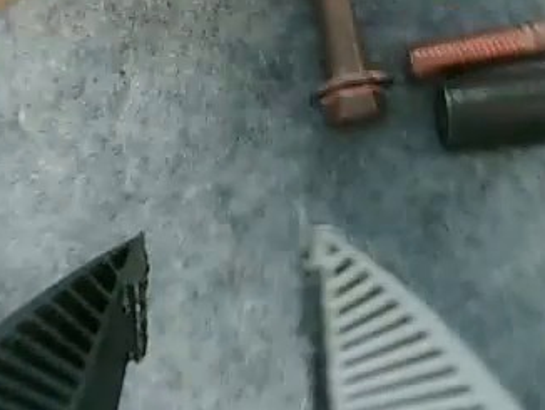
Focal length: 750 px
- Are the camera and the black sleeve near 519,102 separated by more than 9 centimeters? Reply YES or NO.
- YES
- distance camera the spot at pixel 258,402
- 19.5 centimeters
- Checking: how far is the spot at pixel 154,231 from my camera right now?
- 20.0 centimeters
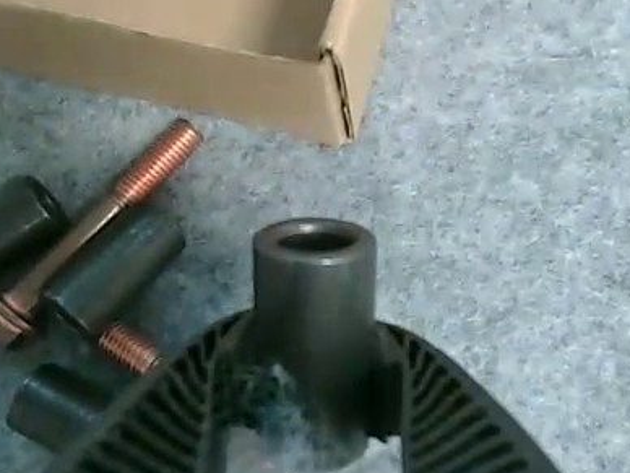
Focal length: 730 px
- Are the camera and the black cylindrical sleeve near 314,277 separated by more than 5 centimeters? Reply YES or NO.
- YES
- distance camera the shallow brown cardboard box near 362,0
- 15.9 centimeters
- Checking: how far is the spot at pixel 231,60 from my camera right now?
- 16.2 centimeters
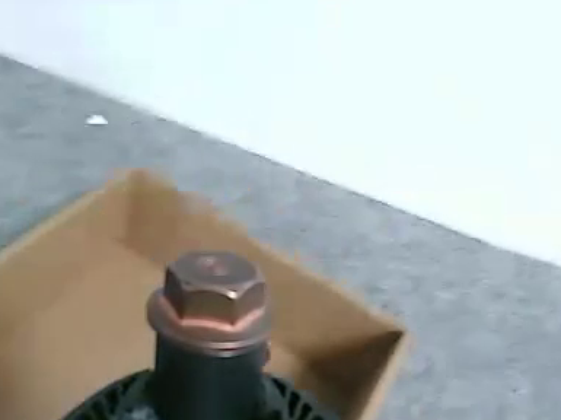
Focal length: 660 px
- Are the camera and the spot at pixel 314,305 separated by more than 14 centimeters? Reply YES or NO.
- YES
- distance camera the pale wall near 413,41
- 38.7 centimeters
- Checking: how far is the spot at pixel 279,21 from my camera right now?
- 39.7 centimeters
